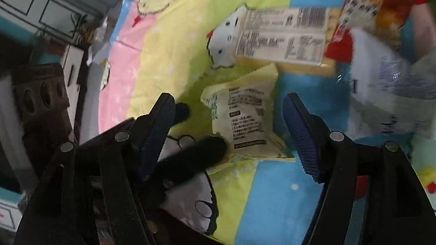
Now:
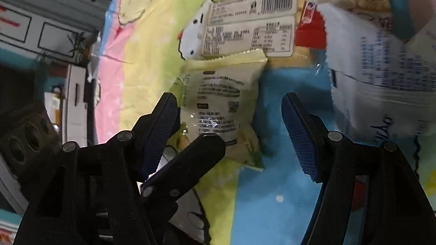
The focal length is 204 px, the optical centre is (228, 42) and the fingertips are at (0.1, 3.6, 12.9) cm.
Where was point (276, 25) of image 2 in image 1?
[309, 39]
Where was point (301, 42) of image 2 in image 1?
[330, 55]
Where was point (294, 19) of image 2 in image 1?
[325, 36]
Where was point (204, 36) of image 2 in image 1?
[239, 39]
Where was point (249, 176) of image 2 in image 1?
[267, 167]
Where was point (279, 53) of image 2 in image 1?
[309, 62]
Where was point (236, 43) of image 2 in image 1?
[271, 49]
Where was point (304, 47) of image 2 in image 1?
[332, 59]
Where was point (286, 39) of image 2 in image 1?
[317, 51]
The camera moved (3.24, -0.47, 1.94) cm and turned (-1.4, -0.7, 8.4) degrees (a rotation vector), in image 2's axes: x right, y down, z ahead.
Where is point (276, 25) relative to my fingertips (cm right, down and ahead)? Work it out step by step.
Match in image 1: (309, 39)
Lens distortion: too large to triangulate
Estimated depth ~ 13.0 cm
Right of the camera = (x - centre x) * depth / focal length = (276 - 228) * 13.0 / 204 = 3.1 cm
Down from the camera = (y - centre y) * depth / focal length = (25 - 42) * 13.0 / 204 = -1.1 cm
Offset = (right, down, depth) - fingertips = (3.1, -1.1, 13.0) - (0.1, 3.6, 12.9) = (3.0, -4.7, 0.1) cm
Would the fingertips close on that exact spot? no
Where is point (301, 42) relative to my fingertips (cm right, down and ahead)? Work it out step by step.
Match in image 1: (330, 55)
Lens distortion: too large to triangulate
Estimated depth ~ 11.1 cm
Right of the camera = (x - centre x) * depth / focal length = (301 - 228) * 11.1 / 204 = 4.0 cm
Down from the camera = (y - centre y) * depth / focal length = (42 - 42) * 11.1 / 204 = 0.0 cm
Offset = (right, down, depth) - fingertips = (4.0, 0.0, 11.1) - (0.1, 3.6, 12.9) = (3.9, -3.6, -1.8) cm
Would the fingertips close on that exact spot? no
